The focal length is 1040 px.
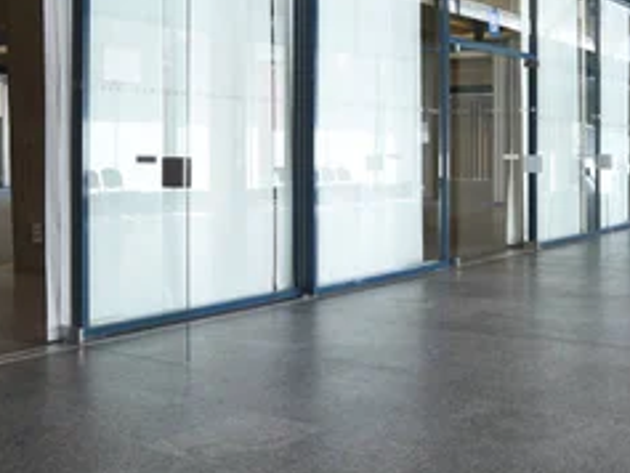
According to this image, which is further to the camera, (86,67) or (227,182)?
(227,182)

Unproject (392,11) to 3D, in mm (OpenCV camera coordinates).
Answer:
(754, -2200, 10010)

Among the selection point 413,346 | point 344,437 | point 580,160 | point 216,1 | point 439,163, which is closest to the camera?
point 344,437

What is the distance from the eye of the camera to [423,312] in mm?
8061

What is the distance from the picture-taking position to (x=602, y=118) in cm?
1544

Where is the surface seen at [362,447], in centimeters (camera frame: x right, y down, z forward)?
(20, 86, 435)

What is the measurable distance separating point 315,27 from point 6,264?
4900 mm

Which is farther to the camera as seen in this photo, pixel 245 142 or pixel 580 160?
pixel 580 160

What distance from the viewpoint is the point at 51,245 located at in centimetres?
686

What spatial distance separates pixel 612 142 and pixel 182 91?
1033 centimetres

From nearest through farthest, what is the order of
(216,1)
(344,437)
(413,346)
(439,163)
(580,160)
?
(344,437) < (413,346) < (216,1) < (439,163) < (580,160)

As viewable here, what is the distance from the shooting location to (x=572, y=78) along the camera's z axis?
14261 millimetres

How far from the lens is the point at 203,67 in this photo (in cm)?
768

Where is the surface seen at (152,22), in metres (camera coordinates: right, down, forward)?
(-1.11, -1.46, 7.03)

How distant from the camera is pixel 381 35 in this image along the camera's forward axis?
9847 mm

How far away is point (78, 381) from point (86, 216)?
4.69 feet

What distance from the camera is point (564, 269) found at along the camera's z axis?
10989 mm

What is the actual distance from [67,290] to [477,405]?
3.02 m

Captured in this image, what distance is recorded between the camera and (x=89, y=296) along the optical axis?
6.83 metres

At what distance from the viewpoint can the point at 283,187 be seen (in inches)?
343

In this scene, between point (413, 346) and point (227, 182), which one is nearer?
point (413, 346)

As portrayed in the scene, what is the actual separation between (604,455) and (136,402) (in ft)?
7.31

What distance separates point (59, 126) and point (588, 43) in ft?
32.6
